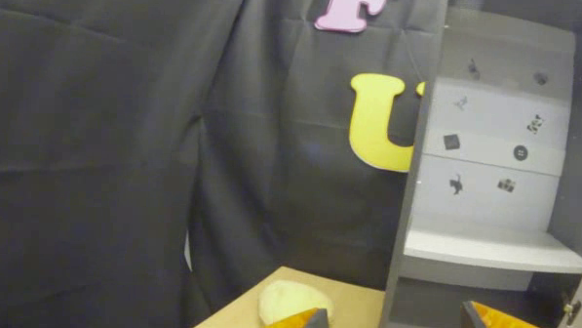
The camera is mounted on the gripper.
Input: Point 498,91 is how far from the camera? Tell me briefly.
Output: Approximately 62.4 centimeters.
Input: Is the camera more than 30 centimeters away from point 532,158? True or false?
Output: true
Input: how far away is point 295,68 from the camera in this shot
Answer in a sentence.
Output: Its depth is about 101.2 centimeters.
Input: How much distance separates the camera from point 264,2? Tell me briefly.
Output: Around 106.7 centimeters.
Input: How far away from the viewer does point 577,287 sit? Tell me briefly.
Output: About 34.3 centimeters.
Input: what is distance of point 267,218 to the camera
Tell me briefly.
Output: 105.1 centimeters from the camera.
Input: Quick check: how far is point 532,158 from point 295,68? Tell me briefly.
Output: About 79.6 centimeters apart.
Input: What's the distance between point 264,2 and point 557,53? Answer in a sentence.
Output: It comes to 103.3 centimeters.
